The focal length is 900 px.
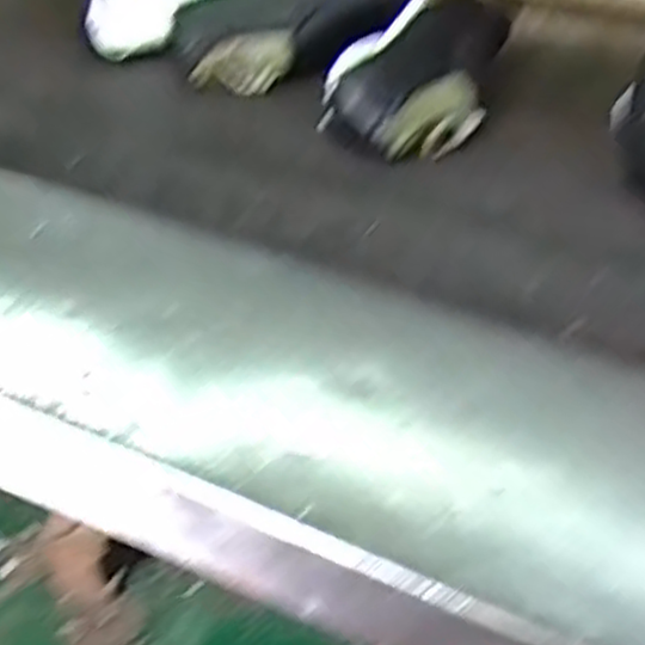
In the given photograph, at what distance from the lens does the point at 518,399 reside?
1.915ft

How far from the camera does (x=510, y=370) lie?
60.7 centimetres

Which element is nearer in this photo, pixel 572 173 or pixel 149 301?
pixel 149 301

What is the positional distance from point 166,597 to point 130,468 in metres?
0.804

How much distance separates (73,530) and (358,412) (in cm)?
76.7

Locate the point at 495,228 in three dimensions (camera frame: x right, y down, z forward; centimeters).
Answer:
(14.9, -8.0, 80.6)

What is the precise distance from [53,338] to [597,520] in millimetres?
376

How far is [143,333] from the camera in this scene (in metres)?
0.633

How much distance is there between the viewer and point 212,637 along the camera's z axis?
4.014 ft

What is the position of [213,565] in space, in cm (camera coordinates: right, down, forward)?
(-6.6, 14.7, 53.1)

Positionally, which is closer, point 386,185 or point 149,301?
point 149,301

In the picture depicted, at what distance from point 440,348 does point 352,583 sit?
0.192 m

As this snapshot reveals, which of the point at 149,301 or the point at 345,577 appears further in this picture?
the point at 149,301

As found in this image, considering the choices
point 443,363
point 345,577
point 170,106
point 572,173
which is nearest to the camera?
point 345,577

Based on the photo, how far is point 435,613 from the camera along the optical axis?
18.65 inches

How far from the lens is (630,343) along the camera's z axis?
0.702 m

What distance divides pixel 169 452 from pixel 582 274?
39.2cm

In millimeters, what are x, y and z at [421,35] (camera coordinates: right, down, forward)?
(93, -275, 903)

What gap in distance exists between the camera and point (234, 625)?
4.057 feet

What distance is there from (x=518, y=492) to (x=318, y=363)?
0.157m

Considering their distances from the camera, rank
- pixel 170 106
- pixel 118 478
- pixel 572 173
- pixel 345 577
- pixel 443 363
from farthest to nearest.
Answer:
pixel 170 106 → pixel 572 173 → pixel 443 363 → pixel 118 478 → pixel 345 577

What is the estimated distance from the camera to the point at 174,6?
3.460 ft

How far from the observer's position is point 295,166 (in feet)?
2.901
